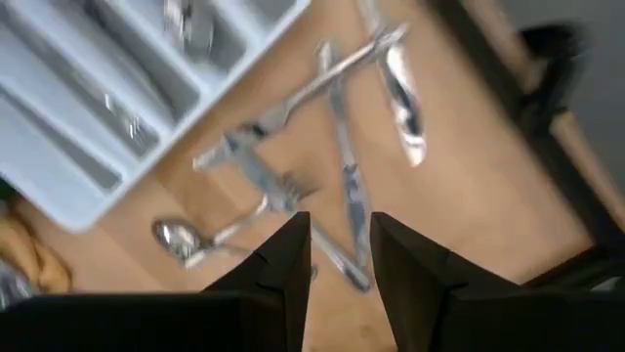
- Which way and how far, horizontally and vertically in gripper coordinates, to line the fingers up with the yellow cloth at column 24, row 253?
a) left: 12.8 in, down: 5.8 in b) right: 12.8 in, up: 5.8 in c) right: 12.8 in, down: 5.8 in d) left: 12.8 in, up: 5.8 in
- a
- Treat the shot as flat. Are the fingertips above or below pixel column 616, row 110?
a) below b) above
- a
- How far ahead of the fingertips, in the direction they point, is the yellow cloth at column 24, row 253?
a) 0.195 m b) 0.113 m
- a
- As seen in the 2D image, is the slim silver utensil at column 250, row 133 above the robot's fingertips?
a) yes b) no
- a
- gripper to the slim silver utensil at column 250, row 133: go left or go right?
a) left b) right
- a
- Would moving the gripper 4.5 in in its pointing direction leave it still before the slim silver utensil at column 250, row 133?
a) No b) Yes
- b
